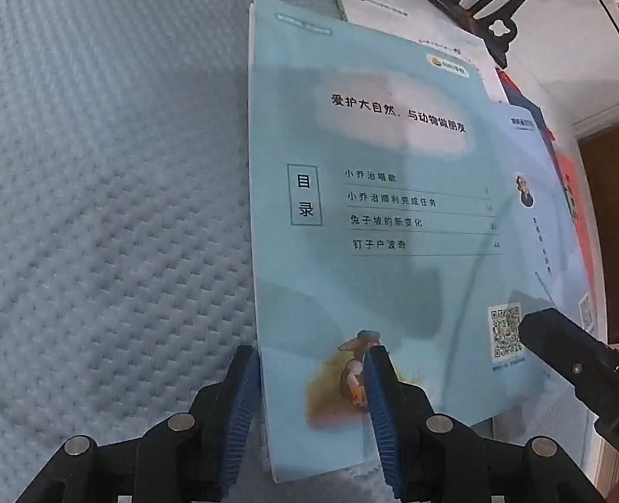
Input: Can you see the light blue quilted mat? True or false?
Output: true
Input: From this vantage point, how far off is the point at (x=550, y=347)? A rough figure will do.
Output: 0.14 m.
